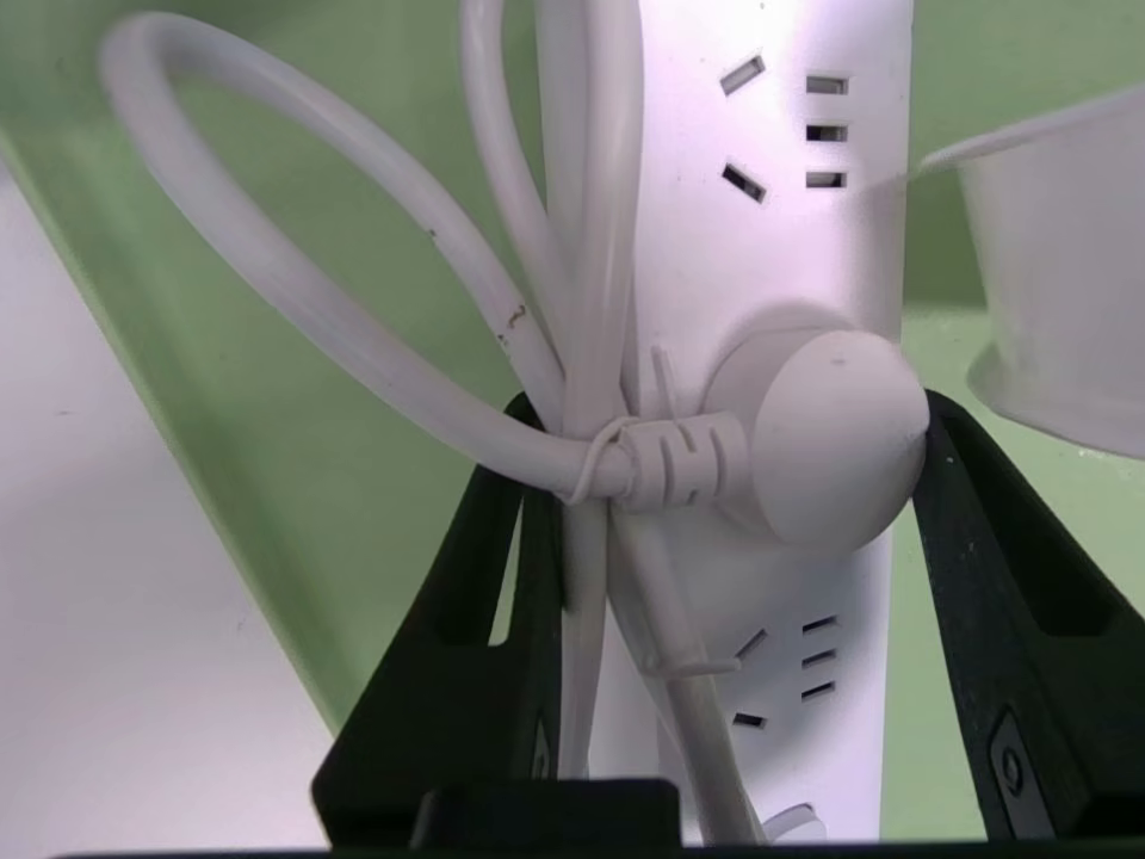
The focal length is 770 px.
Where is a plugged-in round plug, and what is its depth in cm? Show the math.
Location: (817, 385)
Endpoints: (811, 545), (819, 330)
Span in the image = sqrt((819 - 811)^2 + (545 - 330)^2) = 215 px
True span ≈ 3.2 cm
Distance = focal length * true span / span in the image = 770 * 3.2 / 215 = 11.5 cm
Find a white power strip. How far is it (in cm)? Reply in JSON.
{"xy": [769, 230], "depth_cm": 11.6}
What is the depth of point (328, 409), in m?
0.162
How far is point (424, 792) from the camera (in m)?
0.070
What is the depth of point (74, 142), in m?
0.150
